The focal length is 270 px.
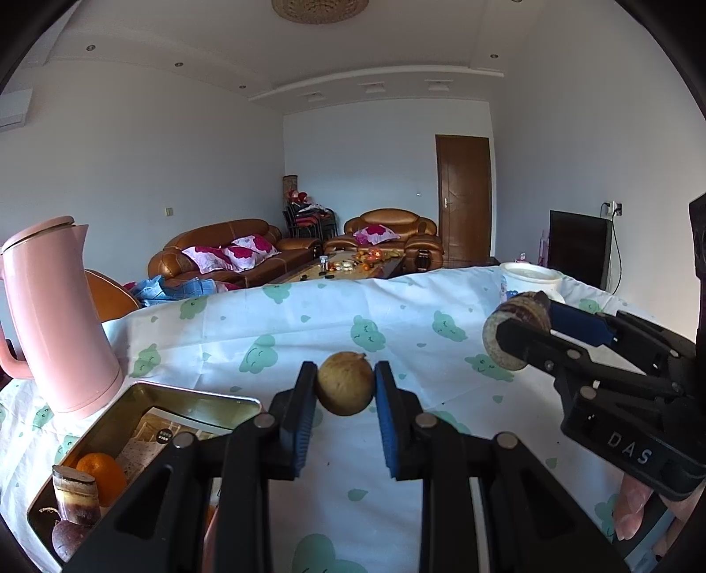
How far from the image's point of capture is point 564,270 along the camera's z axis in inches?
54.17

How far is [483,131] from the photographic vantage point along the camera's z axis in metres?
3.225

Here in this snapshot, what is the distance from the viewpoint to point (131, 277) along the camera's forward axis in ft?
6.377

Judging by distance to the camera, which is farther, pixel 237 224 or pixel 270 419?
pixel 237 224

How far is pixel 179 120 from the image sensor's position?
2.092 m

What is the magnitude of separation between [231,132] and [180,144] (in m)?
0.950

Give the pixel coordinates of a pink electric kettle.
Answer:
[58, 313]

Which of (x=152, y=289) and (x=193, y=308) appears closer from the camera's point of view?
(x=193, y=308)

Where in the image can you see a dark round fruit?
(66, 540)

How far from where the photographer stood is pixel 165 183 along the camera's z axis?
2.172m

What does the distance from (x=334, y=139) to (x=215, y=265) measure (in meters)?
3.080

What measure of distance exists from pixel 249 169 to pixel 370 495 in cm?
412.4

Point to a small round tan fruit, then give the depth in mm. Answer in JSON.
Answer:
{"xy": [345, 385], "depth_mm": 102}

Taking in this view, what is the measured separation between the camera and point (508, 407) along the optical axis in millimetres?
210

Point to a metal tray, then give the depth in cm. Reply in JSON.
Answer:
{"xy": [185, 392], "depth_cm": 19.3}

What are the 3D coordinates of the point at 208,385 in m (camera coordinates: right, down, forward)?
(-0.158, 0.097, 0.272)

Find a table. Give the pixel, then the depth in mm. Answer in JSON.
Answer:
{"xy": [309, 318], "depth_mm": 376}

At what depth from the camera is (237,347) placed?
0.333 metres

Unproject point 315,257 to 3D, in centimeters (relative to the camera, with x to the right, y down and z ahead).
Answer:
(-40.0, -58.6, 351.4)

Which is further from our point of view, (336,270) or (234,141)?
(234,141)

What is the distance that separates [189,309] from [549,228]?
231.2 centimetres

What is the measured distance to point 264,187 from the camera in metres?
3.827
